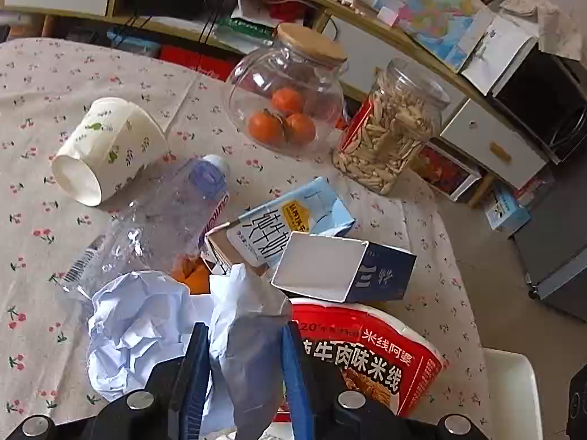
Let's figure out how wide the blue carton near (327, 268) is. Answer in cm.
About 3.9 cm.
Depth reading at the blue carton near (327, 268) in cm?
About 21.5 cm.
